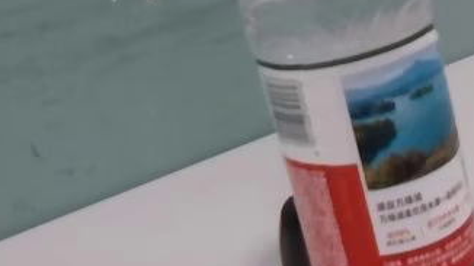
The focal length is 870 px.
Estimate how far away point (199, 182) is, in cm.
57.2
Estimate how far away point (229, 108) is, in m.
0.612
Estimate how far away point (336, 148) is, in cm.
29.3
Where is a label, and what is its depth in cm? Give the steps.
Pixel: (365, 122)
Edges: (294, 191), (461, 154)
Size in pixels = sqrt((461 - 294)**2 + (191 - 154)**2) = 171 px
True size ~ 5.9 cm
Distance from the camera = focal length * true size / size in pixels = 870 * 5.9 / 171 = 30.0 cm
